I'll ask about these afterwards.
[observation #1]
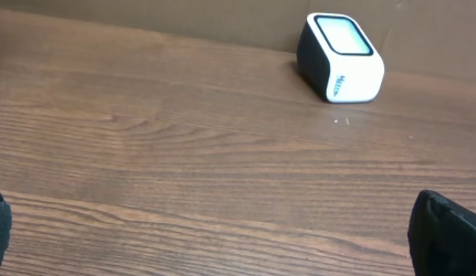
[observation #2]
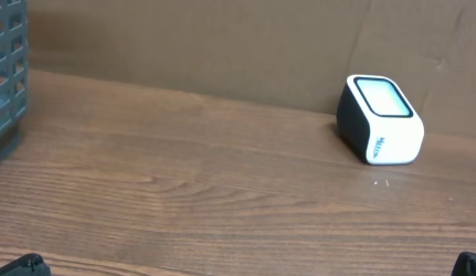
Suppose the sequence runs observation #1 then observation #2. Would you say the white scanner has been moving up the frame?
No.

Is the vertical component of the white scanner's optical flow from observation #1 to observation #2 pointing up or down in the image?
Down.

